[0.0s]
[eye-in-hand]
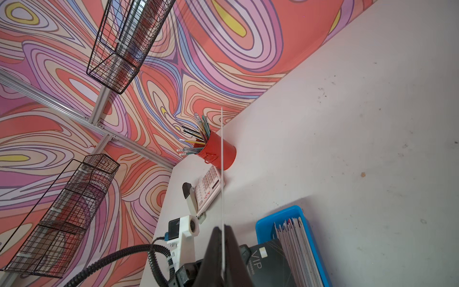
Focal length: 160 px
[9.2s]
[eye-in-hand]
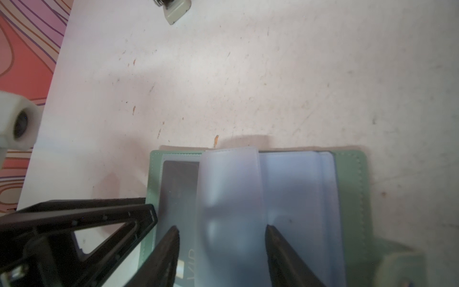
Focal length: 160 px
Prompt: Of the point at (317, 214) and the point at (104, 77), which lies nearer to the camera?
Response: the point at (317, 214)

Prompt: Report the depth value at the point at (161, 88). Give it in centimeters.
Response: approx. 17.6cm

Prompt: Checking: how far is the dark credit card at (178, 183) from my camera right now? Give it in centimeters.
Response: approx. 13.5cm

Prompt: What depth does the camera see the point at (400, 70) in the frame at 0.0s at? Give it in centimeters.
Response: approx. 28.3cm

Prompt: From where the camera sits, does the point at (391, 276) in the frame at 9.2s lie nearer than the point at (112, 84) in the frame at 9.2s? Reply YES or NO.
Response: YES

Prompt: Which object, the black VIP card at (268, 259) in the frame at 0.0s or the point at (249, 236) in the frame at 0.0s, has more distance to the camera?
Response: the point at (249, 236) in the frame at 0.0s

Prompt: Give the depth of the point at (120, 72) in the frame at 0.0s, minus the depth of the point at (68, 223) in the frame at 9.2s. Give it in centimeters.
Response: 49.6cm

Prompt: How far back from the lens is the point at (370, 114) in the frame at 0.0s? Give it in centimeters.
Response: approx. 28.7cm

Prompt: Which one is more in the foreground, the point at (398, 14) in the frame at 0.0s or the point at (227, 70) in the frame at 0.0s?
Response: the point at (398, 14) in the frame at 0.0s

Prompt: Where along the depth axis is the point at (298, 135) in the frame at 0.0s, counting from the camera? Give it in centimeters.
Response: approx. 38.3cm

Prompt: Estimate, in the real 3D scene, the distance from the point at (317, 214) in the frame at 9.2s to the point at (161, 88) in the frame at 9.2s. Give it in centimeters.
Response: approx. 17.4cm

